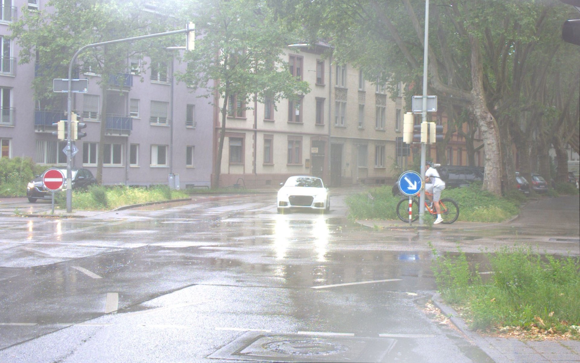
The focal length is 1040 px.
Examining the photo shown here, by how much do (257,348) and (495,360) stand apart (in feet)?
7.72

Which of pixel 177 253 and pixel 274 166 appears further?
pixel 274 166

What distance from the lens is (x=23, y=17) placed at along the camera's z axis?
52179 millimetres

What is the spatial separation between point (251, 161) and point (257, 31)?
14.4 meters

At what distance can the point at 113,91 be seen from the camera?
63.2 m

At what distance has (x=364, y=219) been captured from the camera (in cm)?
3212

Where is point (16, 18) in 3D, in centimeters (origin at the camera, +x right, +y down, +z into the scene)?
(-1485, -863, 5655)

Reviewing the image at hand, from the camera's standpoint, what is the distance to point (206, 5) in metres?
66.0

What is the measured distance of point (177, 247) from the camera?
58.6ft

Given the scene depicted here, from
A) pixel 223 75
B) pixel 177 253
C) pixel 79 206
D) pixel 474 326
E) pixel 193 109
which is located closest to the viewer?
pixel 474 326

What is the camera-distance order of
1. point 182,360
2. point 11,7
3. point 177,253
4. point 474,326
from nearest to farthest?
point 182,360, point 474,326, point 177,253, point 11,7

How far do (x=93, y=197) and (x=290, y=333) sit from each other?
2764cm

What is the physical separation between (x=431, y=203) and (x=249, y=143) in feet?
155

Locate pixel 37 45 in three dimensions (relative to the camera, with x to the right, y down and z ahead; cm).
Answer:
(-1325, -694, 5474)

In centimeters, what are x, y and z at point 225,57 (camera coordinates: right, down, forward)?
(-391, -743, 6439)

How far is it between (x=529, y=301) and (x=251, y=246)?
877cm

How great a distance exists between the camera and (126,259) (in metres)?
30.2

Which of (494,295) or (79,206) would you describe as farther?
(79,206)

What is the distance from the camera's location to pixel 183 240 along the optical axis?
63.9 ft

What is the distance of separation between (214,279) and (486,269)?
10.8ft

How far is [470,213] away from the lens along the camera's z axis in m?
32.4

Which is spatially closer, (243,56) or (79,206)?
(79,206)

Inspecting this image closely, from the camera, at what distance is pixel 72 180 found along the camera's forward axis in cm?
2994
